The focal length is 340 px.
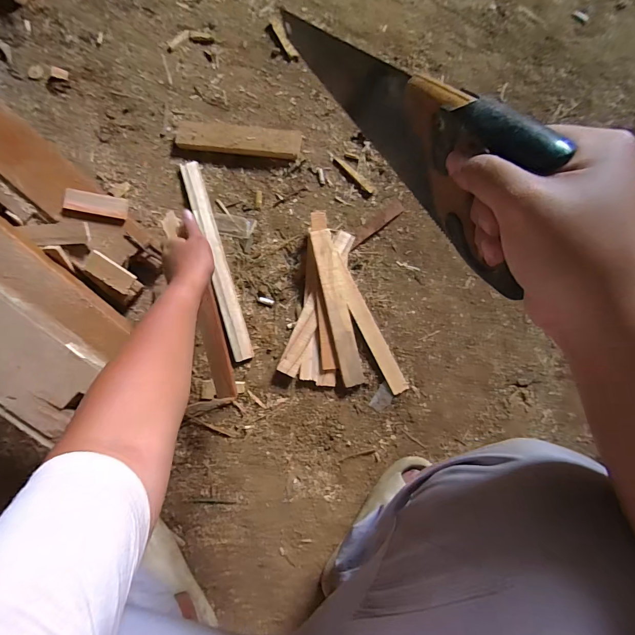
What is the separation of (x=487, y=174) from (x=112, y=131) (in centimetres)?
78.7

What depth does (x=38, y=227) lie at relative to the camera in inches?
23.35

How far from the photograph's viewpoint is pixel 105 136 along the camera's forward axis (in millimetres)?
698

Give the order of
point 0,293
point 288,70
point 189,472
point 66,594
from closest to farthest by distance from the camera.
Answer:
point 66,594 < point 0,293 < point 189,472 < point 288,70

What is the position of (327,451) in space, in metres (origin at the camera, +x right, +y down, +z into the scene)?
(0.020, 0.254, 0.639)

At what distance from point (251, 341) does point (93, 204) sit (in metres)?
0.37

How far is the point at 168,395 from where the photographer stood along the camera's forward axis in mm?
345

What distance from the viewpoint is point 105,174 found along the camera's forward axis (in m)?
0.69

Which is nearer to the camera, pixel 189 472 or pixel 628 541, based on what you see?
pixel 628 541

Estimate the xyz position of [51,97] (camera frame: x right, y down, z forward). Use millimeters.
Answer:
(-546, -453, 696)

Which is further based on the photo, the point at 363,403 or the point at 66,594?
the point at 363,403

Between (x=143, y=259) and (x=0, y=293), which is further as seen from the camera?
(x=143, y=259)

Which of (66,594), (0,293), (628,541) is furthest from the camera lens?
(0,293)

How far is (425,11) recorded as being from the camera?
27.72 inches

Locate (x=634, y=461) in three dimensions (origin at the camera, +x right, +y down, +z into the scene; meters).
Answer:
(0.186, 0.084, 0.199)

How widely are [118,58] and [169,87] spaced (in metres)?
0.13

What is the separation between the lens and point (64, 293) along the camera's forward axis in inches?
22.08

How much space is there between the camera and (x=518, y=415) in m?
0.64

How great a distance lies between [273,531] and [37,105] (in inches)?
38.10

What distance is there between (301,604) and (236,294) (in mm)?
579

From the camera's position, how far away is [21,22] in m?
0.71

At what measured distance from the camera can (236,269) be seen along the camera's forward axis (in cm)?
67.0

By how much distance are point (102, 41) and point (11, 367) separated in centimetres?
69.0
